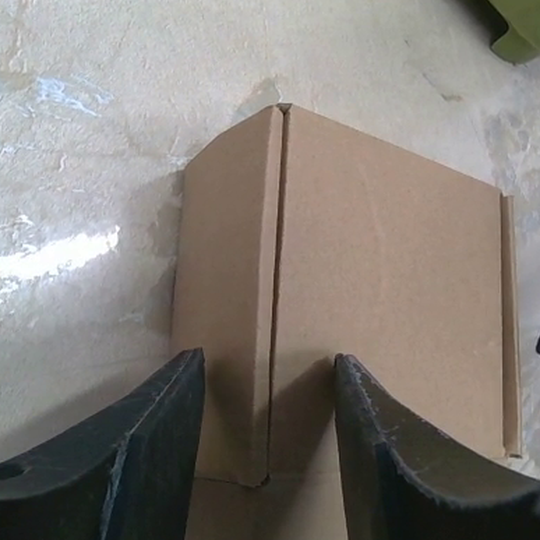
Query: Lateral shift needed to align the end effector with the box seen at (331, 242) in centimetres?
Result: 2 centimetres right, approximately.
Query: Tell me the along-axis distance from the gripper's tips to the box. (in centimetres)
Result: Something like 3 centimetres.
